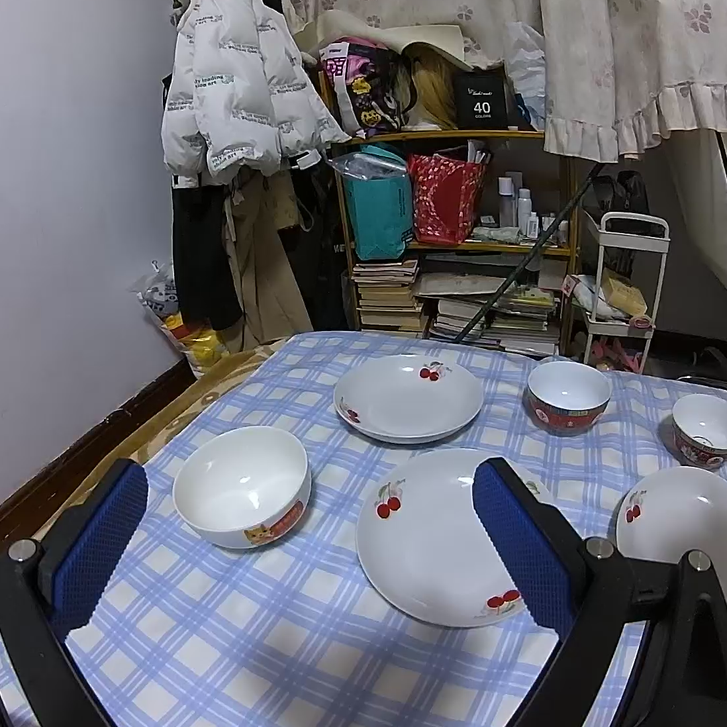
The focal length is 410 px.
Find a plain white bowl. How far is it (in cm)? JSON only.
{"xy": [241, 490], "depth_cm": 41.6}
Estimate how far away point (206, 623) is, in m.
0.282
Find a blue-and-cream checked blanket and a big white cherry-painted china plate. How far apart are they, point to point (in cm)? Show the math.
Blue-and-cream checked blanket: pixel (263, 661), depth ≈ 25.1 cm
Big white cherry-painted china plate: pixel (395, 398), depth ≈ 53.0 cm
Offset in the image plane ≈ 23.4 cm
Depth offset = 53.0 − 25.1 = 27.9 cm
Total distance = √(offset in the image plane² + depth offset²) = √(23.4² + 27.9²) = 36.4 cm
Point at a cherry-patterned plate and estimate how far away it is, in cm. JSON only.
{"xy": [424, 551], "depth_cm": 32.2}
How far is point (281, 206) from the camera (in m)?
1.185
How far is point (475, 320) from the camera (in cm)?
107.1
